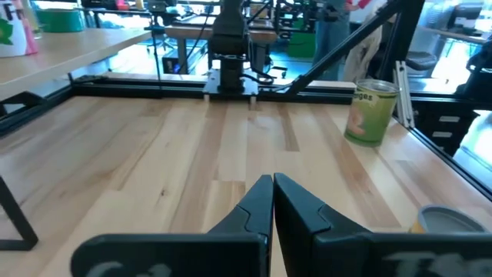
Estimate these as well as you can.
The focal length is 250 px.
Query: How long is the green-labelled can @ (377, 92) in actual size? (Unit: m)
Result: about 0.111 m
